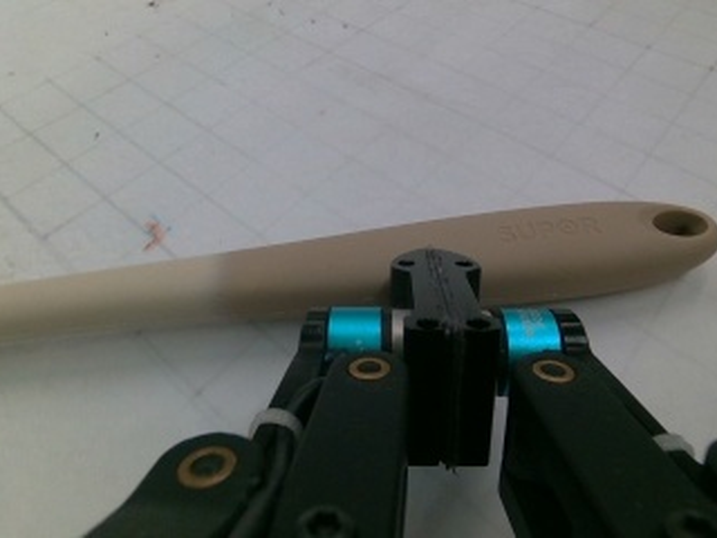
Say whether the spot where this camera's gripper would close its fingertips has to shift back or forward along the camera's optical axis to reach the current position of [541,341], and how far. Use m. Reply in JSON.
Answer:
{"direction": "back", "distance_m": 0.036}

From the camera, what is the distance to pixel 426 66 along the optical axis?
0.594 feet

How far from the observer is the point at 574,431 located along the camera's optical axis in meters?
0.06

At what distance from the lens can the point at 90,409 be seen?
4.44 inches

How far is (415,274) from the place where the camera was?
8.9 cm

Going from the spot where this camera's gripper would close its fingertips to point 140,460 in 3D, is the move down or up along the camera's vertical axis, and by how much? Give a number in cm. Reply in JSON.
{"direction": "down", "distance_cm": 3.3}

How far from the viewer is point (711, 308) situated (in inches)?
4.58

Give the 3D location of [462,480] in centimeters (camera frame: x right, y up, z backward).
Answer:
(2.0, -4.2, -9.4)

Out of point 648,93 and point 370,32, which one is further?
point 370,32

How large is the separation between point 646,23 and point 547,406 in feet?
0.65

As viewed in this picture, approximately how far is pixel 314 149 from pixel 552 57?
0.326 ft

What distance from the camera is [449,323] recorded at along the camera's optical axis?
2.91 inches

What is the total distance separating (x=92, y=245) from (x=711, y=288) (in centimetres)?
16.7

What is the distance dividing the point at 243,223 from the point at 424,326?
0.08 metres

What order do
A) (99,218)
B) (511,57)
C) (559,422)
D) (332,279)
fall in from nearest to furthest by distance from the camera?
1. (559,422)
2. (332,279)
3. (99,218)
4. (511,57)

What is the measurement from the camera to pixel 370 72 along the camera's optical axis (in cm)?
18.1

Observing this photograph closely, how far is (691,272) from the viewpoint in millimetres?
123

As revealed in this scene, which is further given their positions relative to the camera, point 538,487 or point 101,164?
point 101,164

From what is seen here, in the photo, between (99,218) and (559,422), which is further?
(99,218)

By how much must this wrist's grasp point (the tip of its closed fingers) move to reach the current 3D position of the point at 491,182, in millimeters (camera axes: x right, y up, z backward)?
(25, 33, -32)

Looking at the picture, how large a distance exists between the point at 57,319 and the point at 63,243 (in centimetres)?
3.3

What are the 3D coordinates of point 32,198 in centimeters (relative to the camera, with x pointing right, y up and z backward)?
(-9.9, 2.2, -15.3)

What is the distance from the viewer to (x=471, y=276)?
90 millimetres

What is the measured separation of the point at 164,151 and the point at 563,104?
13.5 cm

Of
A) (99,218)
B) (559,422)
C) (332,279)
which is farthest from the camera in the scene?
(99,218)

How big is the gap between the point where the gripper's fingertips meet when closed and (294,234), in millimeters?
45

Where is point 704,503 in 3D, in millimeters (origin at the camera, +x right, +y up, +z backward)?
(34, -23, -45)
